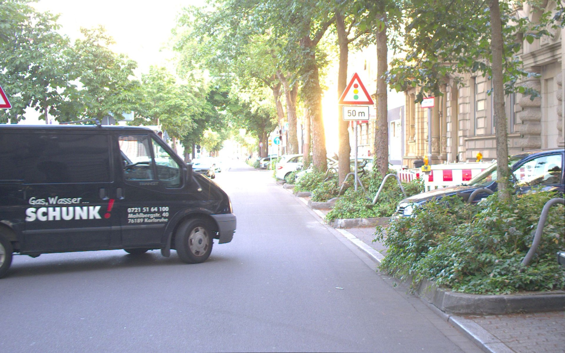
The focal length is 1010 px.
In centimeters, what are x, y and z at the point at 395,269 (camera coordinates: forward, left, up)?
(1293, -148, -123)

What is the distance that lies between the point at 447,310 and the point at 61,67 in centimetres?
2075

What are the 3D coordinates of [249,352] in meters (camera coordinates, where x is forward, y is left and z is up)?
(8.10, 0.25, -1.43)

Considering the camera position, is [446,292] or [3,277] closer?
[446,292]

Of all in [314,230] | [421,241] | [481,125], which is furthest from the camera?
[481,125]

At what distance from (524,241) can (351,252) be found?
6.31 m

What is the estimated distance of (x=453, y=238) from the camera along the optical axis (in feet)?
40.1

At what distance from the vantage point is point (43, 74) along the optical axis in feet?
98.1

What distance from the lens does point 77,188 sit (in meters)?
13.2

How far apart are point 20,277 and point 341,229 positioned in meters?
9.42

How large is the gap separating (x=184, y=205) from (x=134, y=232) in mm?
868

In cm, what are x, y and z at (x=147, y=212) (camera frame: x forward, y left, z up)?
(1368, 181, -53)

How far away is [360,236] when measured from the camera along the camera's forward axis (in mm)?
19588

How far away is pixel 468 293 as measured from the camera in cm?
984

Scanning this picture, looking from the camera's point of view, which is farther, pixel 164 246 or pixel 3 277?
pixel 164 246

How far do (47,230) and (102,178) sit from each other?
3.35ft

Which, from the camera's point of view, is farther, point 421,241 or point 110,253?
point 110,253

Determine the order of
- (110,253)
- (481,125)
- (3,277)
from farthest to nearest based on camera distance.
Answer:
(481,125) → (110,253) → (3,277)

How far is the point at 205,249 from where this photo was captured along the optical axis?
14.2 meters

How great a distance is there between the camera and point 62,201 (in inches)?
510

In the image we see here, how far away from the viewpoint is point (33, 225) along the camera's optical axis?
42.1 ft

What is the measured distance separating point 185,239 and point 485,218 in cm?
428

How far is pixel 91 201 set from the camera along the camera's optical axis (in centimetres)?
1320
